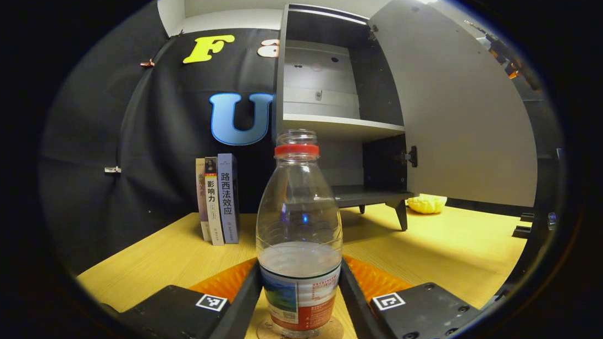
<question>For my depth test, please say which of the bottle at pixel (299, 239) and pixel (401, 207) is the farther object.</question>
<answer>Pixel (401, 207), by depth.</answer>
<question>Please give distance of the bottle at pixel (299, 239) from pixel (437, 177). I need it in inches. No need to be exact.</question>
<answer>The distance is about 15 inches.</answer>
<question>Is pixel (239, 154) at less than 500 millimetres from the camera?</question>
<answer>No.</answer>
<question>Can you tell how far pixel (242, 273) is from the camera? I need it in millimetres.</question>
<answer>Pixel (242, 273) sits about 98 millimetres away.</answer>
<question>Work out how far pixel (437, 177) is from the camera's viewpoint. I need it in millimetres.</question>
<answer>It's about 318 millimetres away.</answer>
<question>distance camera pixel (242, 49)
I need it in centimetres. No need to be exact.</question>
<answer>It's about 77 centimetres away.</answer>
